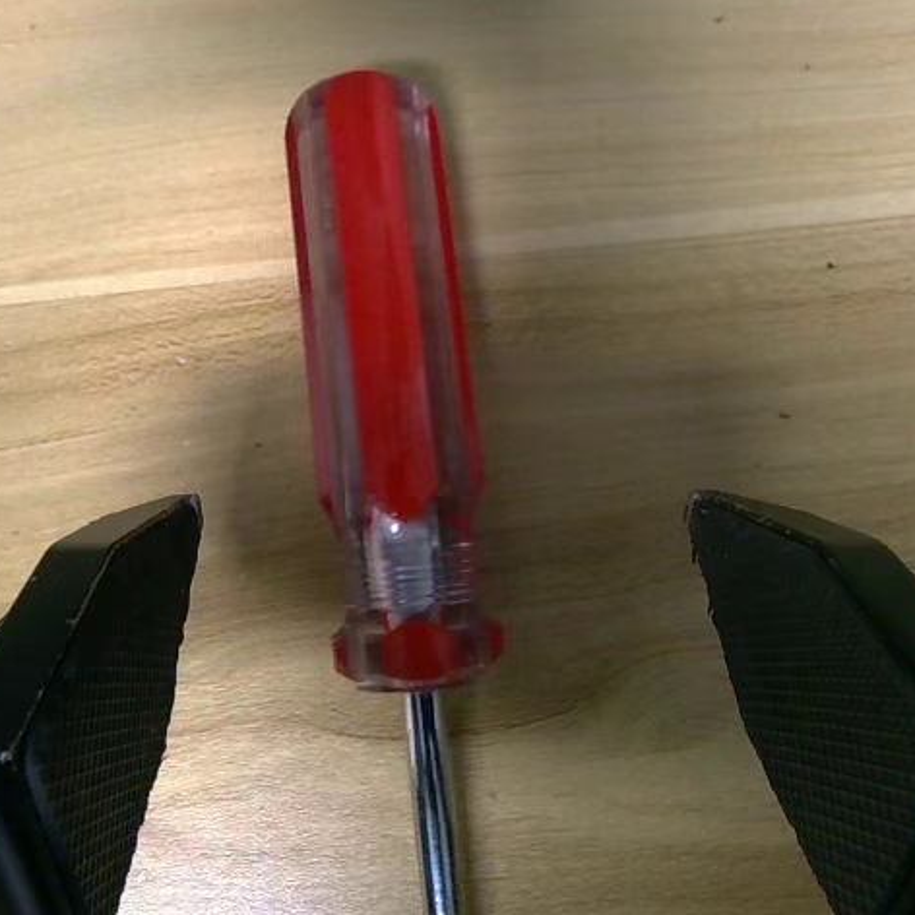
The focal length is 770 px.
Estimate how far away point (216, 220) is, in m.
0.13
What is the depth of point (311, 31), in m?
0.14
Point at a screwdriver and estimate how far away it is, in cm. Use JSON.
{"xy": [396, 439], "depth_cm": 10.3}
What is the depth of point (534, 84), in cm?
13.4
